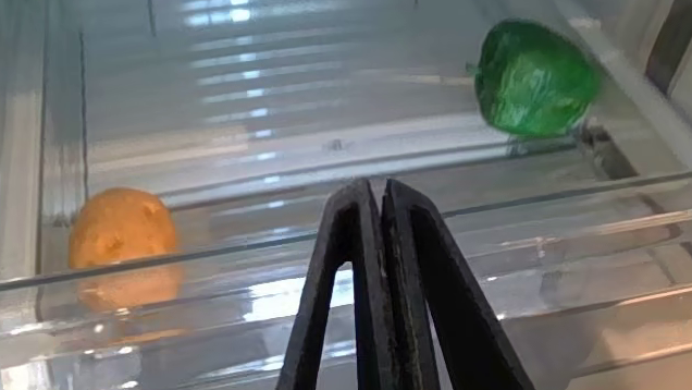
Estimate how far from the lens the spot at pixel (120, 160) is. I need it in cm. Digits only.
52.4
Please compute the straight-line distance between the spot at pixel (120, 160) and the spot at pixel (5, 143). I need it in cm. Digits only.
9.9
What distance separates the spot at pixel (85, 288) from the spot at pixel (220, 31) (cm)? Digits only.
38.0
What depth does the camera see the spot at pixel (170, 70) at (cm)? Digits only.
57.7
